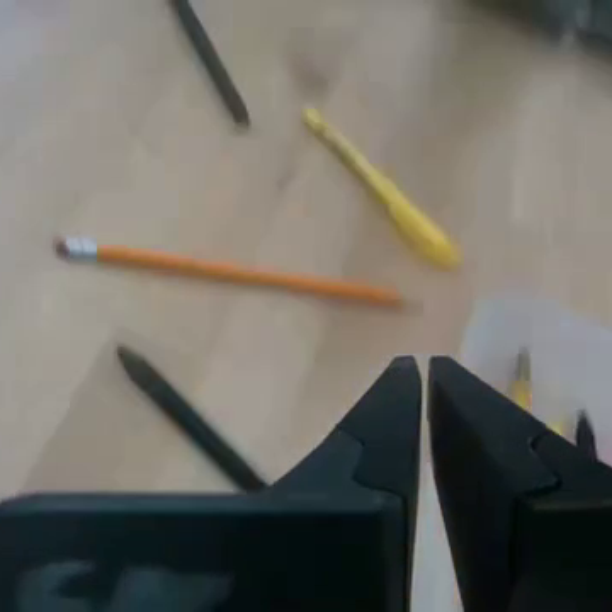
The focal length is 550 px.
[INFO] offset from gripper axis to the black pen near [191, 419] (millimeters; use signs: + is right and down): [-89, 77]
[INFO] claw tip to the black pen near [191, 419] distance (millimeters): 163
